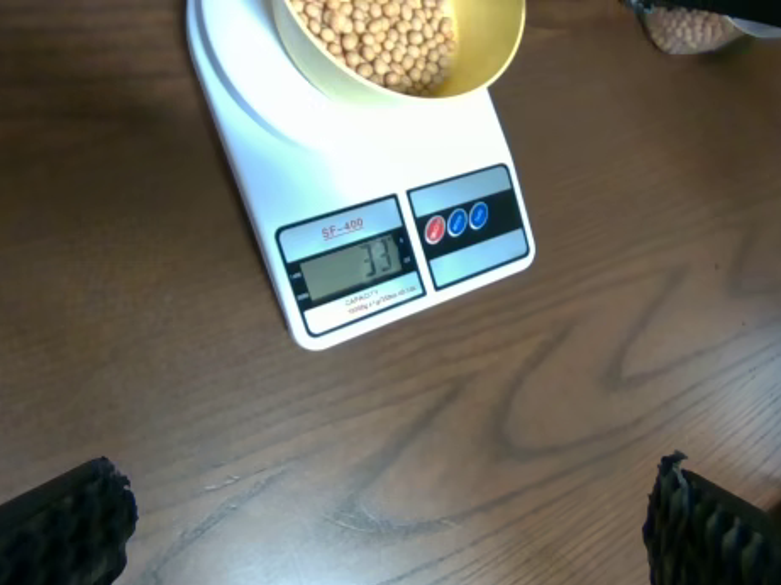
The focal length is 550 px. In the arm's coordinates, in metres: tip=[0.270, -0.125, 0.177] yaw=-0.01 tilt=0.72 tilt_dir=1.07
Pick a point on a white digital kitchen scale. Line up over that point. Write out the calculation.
White digital kitchen scale: at (354, 255)
Where the gripper would land: (244, 431)
Error right in the image ≈ 0.046 m
Error up in the image ≈ 0.087 m
Image right, in the arm's axes = (cos(yaw), sin(yaw)) = (cos(-0.01), sin(-0.01)) = (1.000, -0.010)
Image up, in the arm's axes = (-sin(yaw), cos(yaw)) = (0.010, 1.000)
Move = error right × image right + error up × image up = 0.046 × (1.000, -0.010) + 0.087 × (0.010, 1.000) = (0.047, 0.087) m
Goal = tip + move = (0.270, -0.125) + (0.047, 0.087) = (0.317, -0.038) m
Distance to move = √(0.047² + 0.087²) = 0.099 m
Lined up before the move (within 0.02 m)? 0.099 ≥ 0.02, so no
